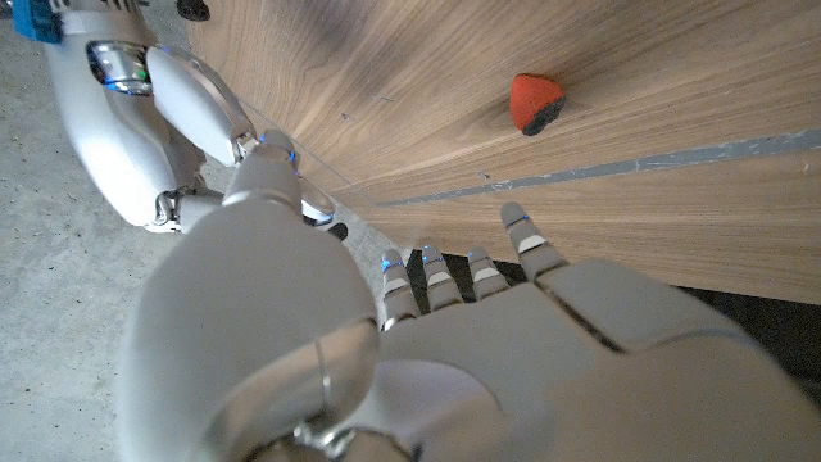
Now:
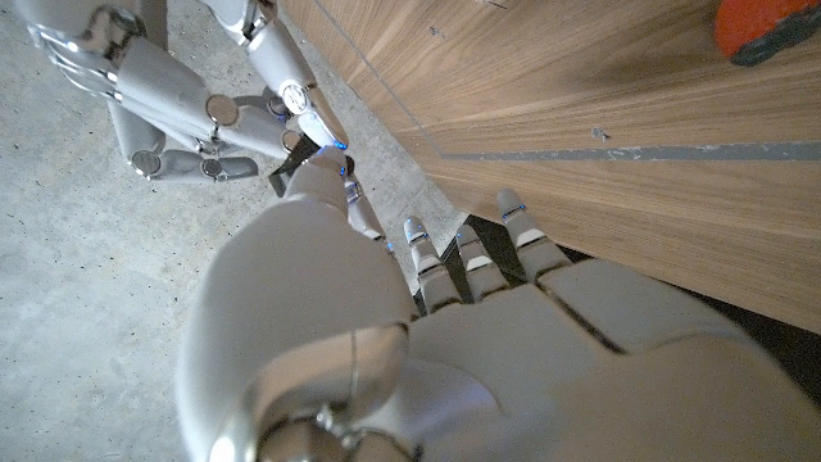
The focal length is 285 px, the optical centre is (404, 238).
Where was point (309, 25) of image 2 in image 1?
hidden
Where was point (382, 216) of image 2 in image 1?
hidden
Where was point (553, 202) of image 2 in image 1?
[471, 227]
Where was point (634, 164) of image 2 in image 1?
[511, 192]
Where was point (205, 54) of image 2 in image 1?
hidden
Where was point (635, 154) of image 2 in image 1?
[508, 185]
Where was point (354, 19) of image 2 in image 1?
[276, 110]
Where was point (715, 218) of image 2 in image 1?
[570, 219]
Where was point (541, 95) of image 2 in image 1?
[436, 153]
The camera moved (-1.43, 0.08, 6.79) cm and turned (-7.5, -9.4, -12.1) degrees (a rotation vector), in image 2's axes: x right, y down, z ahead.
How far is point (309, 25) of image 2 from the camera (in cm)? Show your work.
Same point in image 1: hidden, so can't triangulate
Estimated depth ~ 67.2 cm
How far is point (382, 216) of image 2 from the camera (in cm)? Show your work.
Same point in image 1: hidden, so can't triangulate
Estimated depth ~ 94.0 cm
